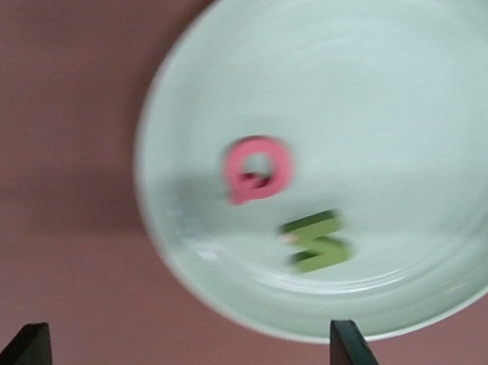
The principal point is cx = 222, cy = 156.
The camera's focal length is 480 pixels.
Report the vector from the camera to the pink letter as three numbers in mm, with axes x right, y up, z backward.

(13, -15, -237)

